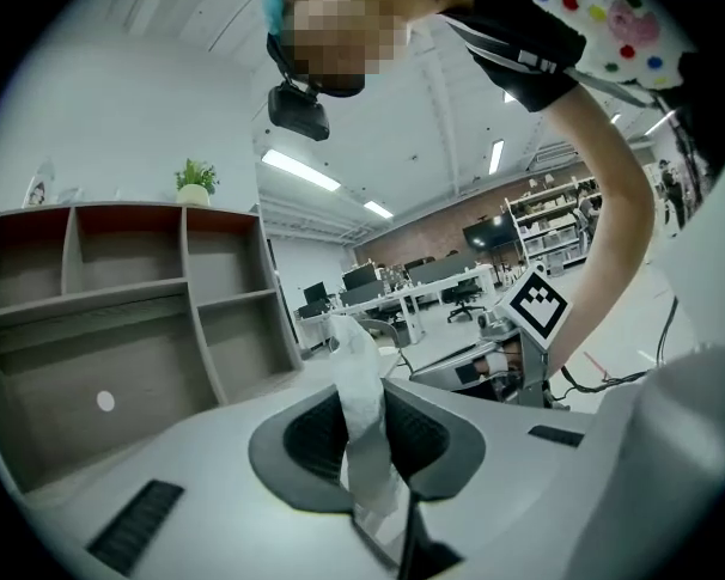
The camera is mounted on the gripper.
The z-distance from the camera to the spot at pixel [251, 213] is 0.5 meters.
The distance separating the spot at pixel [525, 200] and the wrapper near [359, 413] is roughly 5.4 meters.
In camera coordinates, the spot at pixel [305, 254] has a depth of 4.3 meters.
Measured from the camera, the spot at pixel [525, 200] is 3.2 meters away.
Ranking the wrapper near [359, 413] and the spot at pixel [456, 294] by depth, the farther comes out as the spot at pixel [456, 294].
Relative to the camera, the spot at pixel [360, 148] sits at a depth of 2.2 meters.
